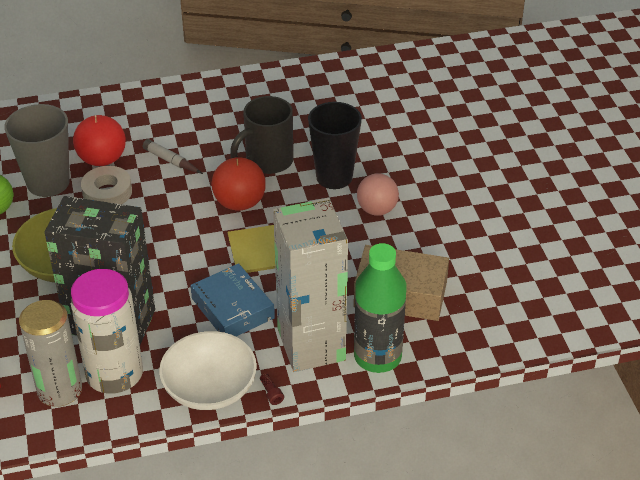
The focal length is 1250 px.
(1) Need to know if the point at x=351, y=244 is further from the camera than the box @ x=100, y=246.
A: Yes B: No
Solution: A
(2) Need to know if the point at x=186, y=479 is further from the camera than the can @ x=51, y=352.
A: No B: Yes
Solution: B
(3) Where along the depth axis is the point at x=276, y=256, counting from the camera?
A: 0.68 meters B: 0.32 meters C: 1.45 meters
Solution: C
